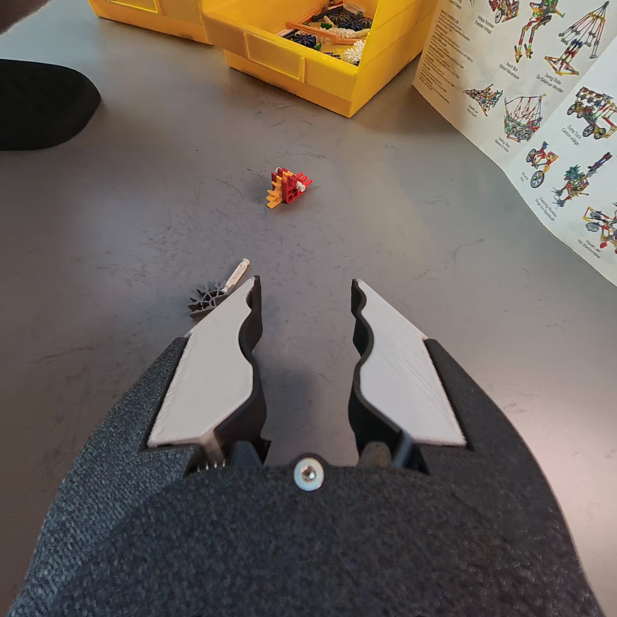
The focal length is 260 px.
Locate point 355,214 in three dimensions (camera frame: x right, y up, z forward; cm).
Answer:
(4.4, 8.8, 24.0)

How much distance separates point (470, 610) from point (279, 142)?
0.333 meters

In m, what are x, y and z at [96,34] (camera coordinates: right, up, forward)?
(-0.292, 0.377, 0.357)

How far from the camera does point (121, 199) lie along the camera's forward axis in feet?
0.754

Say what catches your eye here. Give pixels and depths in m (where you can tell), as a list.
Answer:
- white rod (236, 272): 0.199 m
- grey fan-shaped connector (207, 299): 0.191 m
- grey table (434, 334)

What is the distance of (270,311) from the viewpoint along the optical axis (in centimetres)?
19.2

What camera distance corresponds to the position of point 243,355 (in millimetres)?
86

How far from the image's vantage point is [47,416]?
153 mm

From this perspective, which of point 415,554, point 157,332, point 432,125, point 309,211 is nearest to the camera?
point 415,554

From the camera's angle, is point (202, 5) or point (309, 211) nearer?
point (309, 211)

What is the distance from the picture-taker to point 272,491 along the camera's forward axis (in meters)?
0.049

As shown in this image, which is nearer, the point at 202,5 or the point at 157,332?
the point at 157,332

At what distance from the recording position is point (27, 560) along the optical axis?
4.93 inches

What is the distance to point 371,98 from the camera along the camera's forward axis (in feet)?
1.058

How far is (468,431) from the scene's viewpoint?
0.064 metres

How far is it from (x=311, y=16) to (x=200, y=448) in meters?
0.606

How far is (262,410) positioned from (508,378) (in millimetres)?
186

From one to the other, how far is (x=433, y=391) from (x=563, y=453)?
165 mm
